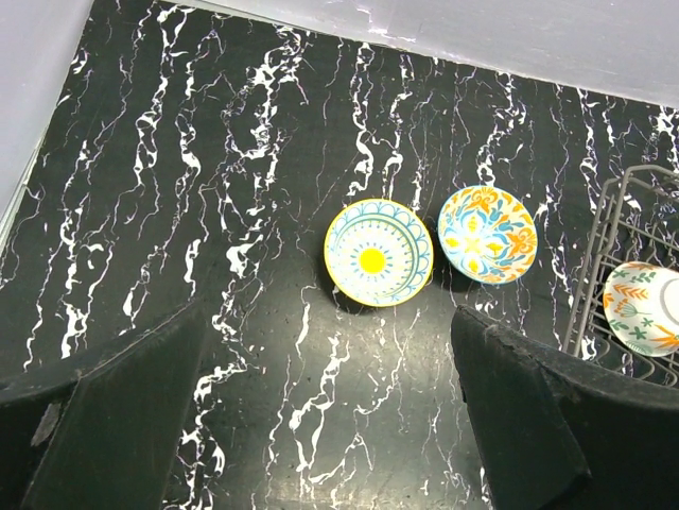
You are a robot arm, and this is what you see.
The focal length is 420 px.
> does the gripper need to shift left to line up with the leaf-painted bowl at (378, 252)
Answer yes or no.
no
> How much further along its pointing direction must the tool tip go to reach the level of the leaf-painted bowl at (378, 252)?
To be level with the leaf-painted bowl at (378, 252), the gripper must still advance 24.8 cm.
